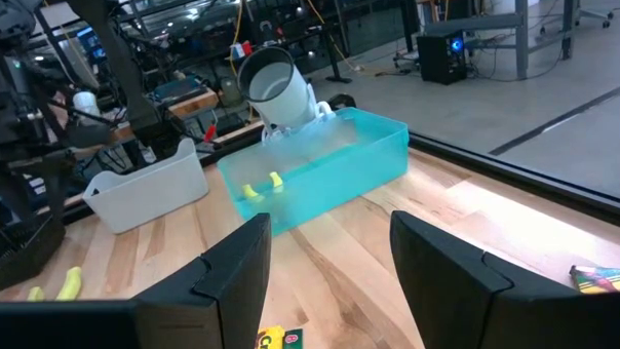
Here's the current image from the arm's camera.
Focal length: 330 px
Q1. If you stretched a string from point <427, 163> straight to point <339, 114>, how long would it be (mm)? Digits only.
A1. 193

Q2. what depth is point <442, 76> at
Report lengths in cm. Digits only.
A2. 334.2

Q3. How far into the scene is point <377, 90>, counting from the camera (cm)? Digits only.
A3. 392.4

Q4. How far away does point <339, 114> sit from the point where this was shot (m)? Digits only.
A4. 0.606

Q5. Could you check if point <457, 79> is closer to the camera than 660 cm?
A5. Yes

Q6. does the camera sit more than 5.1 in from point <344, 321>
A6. Yes

